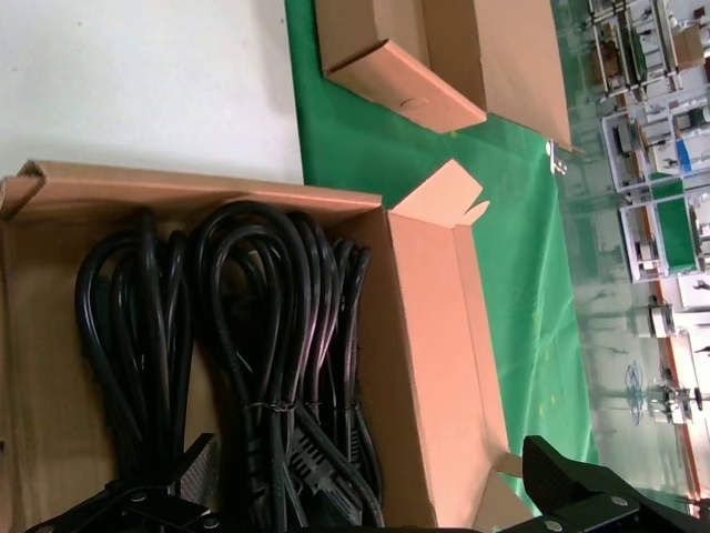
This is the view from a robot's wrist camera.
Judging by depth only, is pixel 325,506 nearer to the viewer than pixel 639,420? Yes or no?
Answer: Yes.
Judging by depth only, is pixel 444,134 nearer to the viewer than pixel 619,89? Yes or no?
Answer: Yes.
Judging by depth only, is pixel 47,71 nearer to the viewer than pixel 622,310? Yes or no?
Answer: Yes.
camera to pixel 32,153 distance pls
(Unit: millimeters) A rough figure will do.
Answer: 169 mm.
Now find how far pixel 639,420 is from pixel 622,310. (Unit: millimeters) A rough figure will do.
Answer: 1101 mm.
